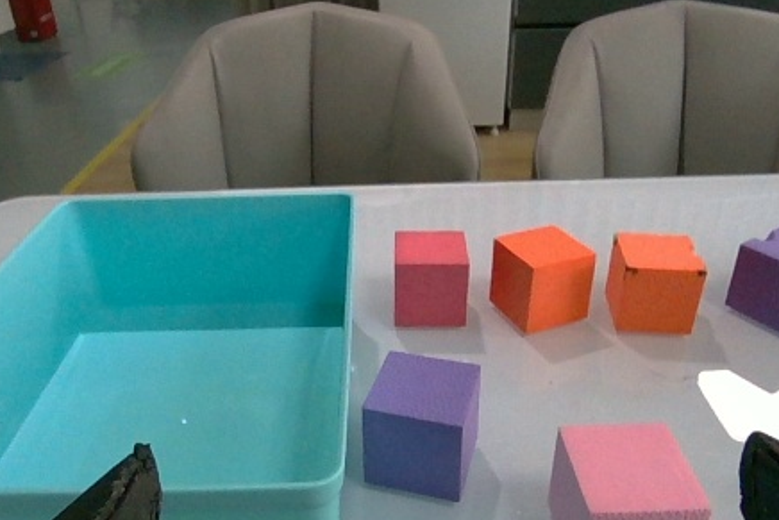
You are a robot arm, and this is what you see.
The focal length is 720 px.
What is the depth value of the purple cube at <420, 410>? (in inches) Roughly is fine. Leave out the unit.
16
Distance of the purple cube at <420, 410> relative to the pink cube at <431, 258>? (in inches) Roughly is fine. Leave out the unit.
7
Could you tell me whether the pink cube at <431, 258> would fit into a gap 0.9 inches wide? Answer yes or no.
no
